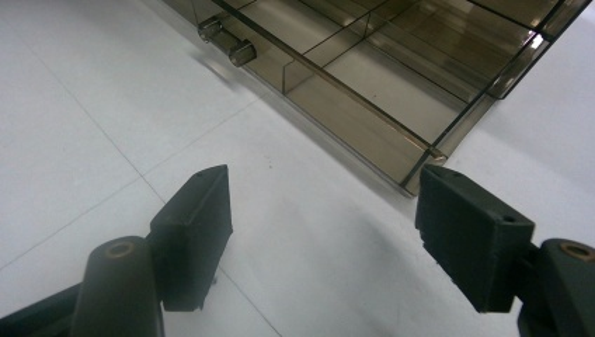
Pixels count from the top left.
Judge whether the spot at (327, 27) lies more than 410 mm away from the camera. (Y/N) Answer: N
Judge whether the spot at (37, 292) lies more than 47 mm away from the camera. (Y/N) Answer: Y
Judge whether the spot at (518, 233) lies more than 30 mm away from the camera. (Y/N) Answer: Y
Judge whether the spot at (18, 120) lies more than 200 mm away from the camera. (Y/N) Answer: N
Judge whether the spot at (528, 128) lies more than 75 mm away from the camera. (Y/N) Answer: Y
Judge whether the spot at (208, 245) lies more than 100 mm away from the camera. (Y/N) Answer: N
